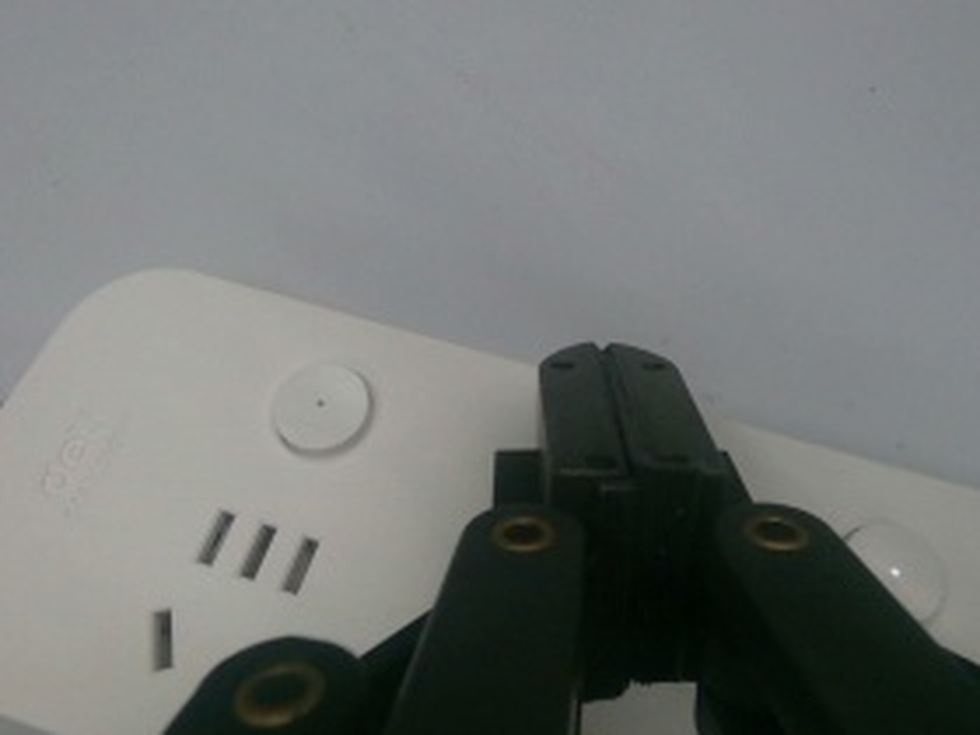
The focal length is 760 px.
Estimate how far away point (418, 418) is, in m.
0.112
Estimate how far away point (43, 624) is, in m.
0.098
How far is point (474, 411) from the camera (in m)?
0.113
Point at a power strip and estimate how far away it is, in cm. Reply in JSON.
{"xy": [215, 495], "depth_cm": 10.6}
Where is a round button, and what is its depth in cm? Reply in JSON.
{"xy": [323, 400], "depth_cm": 11.2}
